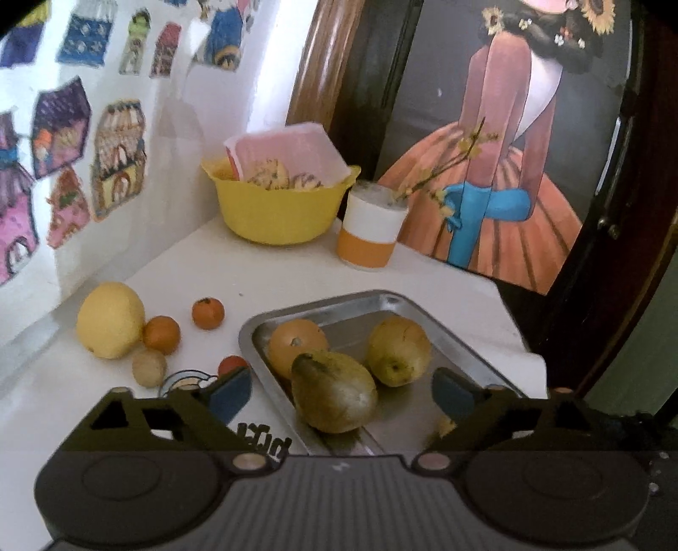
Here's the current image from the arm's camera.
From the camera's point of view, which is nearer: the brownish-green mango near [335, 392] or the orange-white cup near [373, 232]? the brownish-green mango
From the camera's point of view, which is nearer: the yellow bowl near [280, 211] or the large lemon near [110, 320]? the large lemon
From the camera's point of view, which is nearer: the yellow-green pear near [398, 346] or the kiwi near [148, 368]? the kiwi
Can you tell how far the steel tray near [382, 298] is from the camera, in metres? 0.351 m
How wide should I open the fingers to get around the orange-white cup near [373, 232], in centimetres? 7.6 cm
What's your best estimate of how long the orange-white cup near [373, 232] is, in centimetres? 11.4 cm
